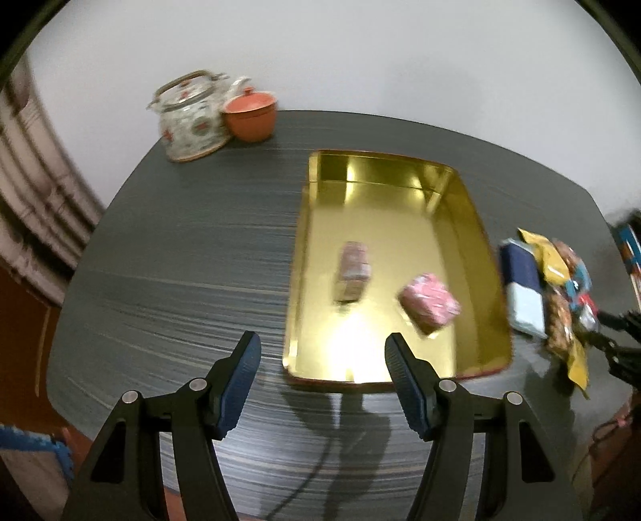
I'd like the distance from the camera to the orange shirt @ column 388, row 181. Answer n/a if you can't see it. n/a
At which pixel can you see a gold-lined toffee tin, and how far away, in inches? Answer n/a if you can't see it. column 473, row 225, 8.6 in
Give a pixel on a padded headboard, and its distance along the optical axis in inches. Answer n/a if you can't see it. n/a
Using depth, how far is the orange lidded cup @ column 250, row 114 from point column 127, row 215? Answer n/a if you can't see it. They're about 9.0 in apart.
Find the depth of point column 385, row 299. It's about 8.5 in away.
From this vantage point, how far off is point column 480, row 148? I'd estimate 14.8 in.
